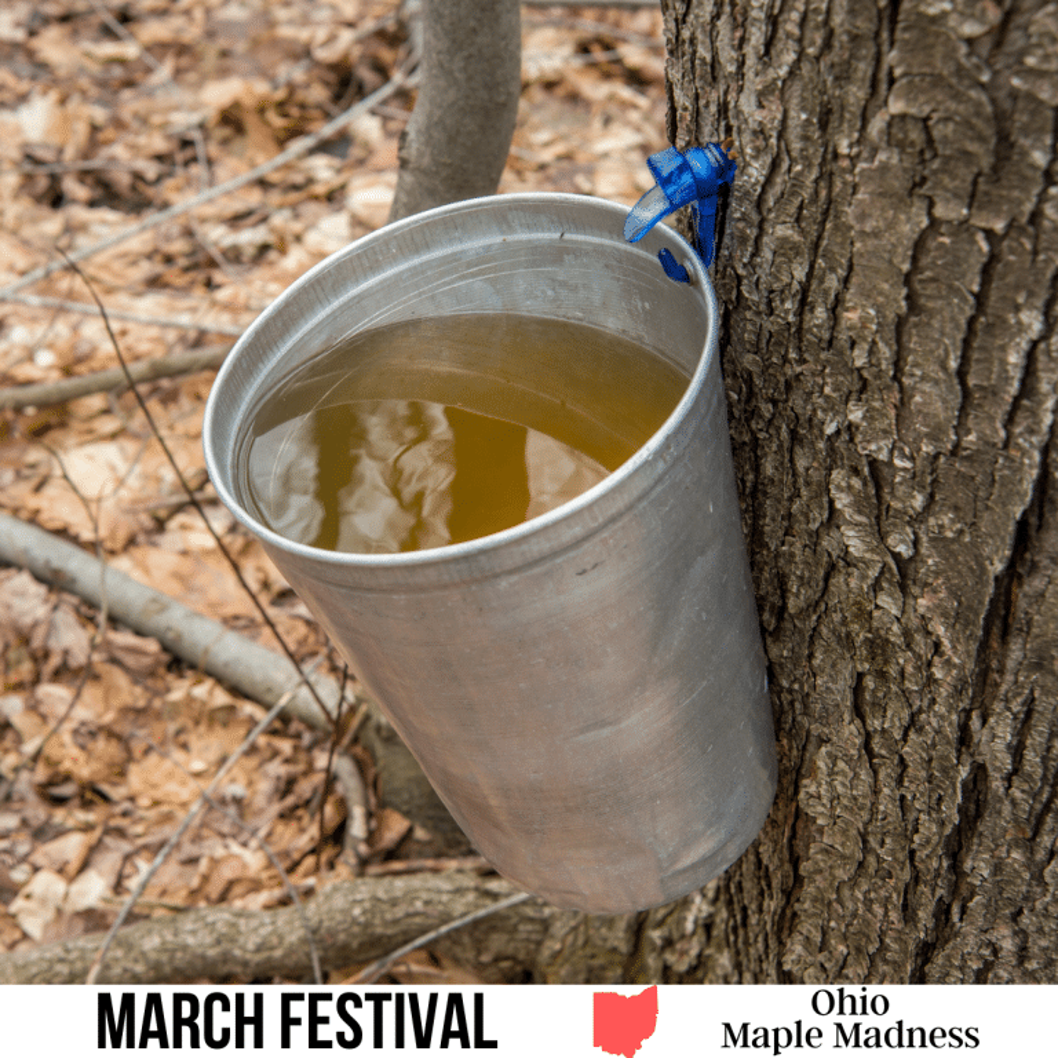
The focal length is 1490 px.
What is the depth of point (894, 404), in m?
0.683
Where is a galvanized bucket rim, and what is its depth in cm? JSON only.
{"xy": [525, 526], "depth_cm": 61.4}
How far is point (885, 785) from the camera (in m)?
0.800
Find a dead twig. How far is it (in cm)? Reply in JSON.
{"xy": [200, 511], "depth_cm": 106.1}
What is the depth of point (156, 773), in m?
1.272
